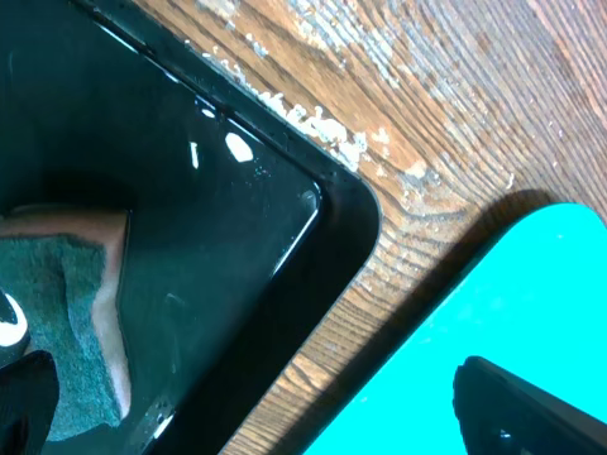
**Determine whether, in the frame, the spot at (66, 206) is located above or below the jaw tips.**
Above

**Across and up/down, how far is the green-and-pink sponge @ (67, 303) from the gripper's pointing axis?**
Left 7 centimeters / down 2 centimeters

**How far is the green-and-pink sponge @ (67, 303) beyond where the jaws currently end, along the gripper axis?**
6 centimeters

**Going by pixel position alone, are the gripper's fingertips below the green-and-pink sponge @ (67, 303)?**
Yes

